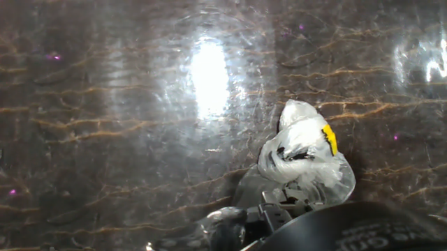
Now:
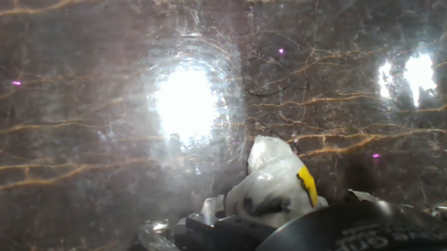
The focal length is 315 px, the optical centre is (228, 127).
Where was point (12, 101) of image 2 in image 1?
[85, 68]
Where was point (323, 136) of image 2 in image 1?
[343, 103]
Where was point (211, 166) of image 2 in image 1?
[248, 126]
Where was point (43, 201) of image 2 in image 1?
[112, 149]
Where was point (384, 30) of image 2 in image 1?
[401, 11]
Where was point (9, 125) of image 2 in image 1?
[83, 88]
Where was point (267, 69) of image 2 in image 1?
[297, 44]
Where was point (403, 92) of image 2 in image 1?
[415, 67]
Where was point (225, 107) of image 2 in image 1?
[261, 76]
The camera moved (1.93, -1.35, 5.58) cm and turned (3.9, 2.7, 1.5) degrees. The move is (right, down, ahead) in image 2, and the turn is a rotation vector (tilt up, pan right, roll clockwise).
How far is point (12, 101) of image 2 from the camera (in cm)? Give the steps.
Same point in image 1: (85, 68)
Lens distortion: small
Corrected for the turn = (85, 68) rotated by (-3.9, -2.7, -1.5) degrees = (67, 93)
Parallax in x = 67 − 12 = 55 px
Pixels from centre = 67 − 228 = -161 px
Depth = (focal length × move right − pixels from centre × move ahead) ÷ parallax = (315 × 1.93 − (-161) × 5.58) ÷ 55 = (607.95 − (-898.38)) ÷ 55 = 1506.33 ÷ 55 = 27.4 cm
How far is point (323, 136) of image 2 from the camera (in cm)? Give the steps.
Same point in image 1: (343, 103)
Lens distortion: small
Corrected for the turn = (343, 103) rotated by (-3.9, -2.7, -1.5) degrees = (326, 122)
Parallax in y = 122 − 136 = -14 px
Pixels from centre = 122 − 127 = -5 px
Depth = (focal length × move down − pixels from centre × move ahead) ÷ parallax = (315 × (-1.35) − (-5) × 5.58) ÷ (-14) = (-425.25 − (-27.9)) ÷ (-14) = -397.35 ÷ (-14) = 28.4 cm
